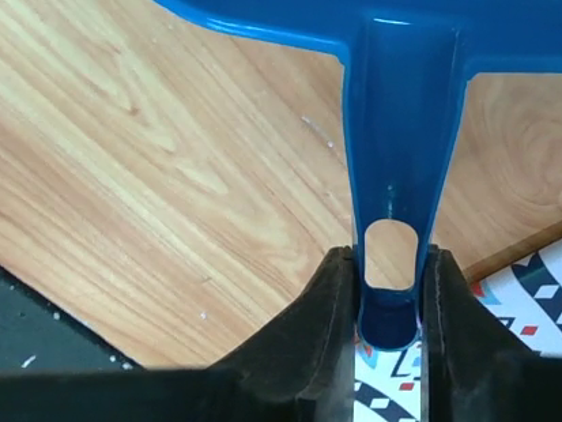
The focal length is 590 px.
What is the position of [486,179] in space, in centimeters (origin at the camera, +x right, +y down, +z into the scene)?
(6.1, -1.0, 16.7)

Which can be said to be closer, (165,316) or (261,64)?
(261,64)

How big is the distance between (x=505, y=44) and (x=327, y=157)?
0.081 metres

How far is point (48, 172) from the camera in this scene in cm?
19.1

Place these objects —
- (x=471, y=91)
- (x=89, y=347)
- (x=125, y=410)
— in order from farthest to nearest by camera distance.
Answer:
(x=89, y=347) → (x=471, y=91) → (x=125, y=410)

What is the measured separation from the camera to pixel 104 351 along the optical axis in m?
0.232

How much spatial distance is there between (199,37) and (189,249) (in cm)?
7.2

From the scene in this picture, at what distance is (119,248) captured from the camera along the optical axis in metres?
0.204

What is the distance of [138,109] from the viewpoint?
0.173m

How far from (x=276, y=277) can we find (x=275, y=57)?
7.6 centimetres

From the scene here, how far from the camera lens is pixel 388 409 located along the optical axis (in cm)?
22.4

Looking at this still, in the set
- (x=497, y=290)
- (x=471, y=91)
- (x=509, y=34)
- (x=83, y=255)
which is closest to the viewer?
(x=509, y=34)

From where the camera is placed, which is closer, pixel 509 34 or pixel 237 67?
pixel 509 34

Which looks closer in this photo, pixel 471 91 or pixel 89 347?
pixel 471 91

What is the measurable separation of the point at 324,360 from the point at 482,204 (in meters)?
0.111

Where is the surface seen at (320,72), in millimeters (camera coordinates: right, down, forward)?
(11, -38, 158)

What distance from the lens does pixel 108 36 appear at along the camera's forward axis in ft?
0.532

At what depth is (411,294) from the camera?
0.403 ft

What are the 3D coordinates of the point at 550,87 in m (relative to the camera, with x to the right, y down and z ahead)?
(0.073, -0.034, 0.148)

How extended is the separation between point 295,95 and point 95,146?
0.062 m

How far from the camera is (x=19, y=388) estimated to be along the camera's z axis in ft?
0.124

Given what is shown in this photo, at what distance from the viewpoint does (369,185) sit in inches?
4.63

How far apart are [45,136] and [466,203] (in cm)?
12.6
